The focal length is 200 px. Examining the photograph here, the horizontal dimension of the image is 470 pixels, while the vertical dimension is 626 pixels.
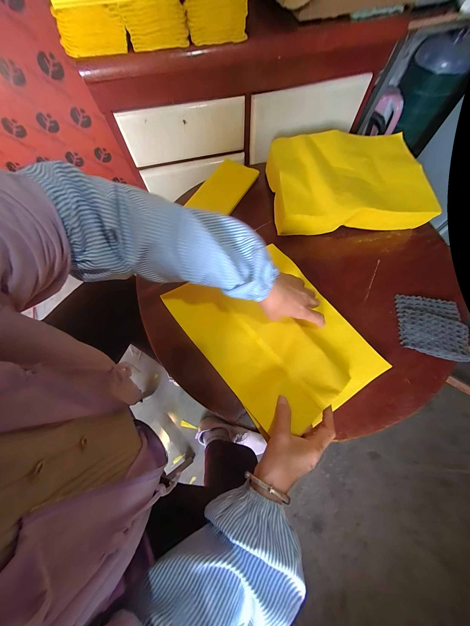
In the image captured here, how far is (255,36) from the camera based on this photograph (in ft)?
1.462

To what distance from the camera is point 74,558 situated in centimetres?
15.0

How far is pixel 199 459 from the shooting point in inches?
30.19

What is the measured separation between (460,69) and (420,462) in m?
1.615

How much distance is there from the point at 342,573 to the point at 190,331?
94.5 centimetres

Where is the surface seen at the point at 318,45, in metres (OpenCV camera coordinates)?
(0.197, -0.627, 0.477)

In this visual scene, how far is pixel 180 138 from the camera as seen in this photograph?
578mm

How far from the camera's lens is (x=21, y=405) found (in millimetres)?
161

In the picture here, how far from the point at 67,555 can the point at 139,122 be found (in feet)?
2.567

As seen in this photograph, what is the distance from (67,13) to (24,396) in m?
0.672

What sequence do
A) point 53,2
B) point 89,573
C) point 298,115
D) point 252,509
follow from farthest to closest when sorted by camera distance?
point 298,115 > point 53,2 > point 252,509 > point 89,573

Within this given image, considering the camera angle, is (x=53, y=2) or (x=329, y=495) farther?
(x=329, y=495)

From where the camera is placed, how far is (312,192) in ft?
1.487

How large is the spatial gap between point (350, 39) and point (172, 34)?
1.355ft

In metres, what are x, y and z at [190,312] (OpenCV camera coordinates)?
(-0.093, -0.001, 0.428)

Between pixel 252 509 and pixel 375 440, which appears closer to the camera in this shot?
pixel 252 509

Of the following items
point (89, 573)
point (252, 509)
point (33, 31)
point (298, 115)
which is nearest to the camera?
point (89, 573)

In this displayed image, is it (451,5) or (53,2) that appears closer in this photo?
(53,2)

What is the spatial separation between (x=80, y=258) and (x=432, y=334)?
59.9 centimetres

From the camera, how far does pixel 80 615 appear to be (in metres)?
0.138

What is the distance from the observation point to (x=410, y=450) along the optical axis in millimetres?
792

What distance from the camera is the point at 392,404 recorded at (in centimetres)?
37.8

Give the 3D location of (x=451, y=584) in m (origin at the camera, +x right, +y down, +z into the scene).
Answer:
(0.700, 0.877, 0.659)
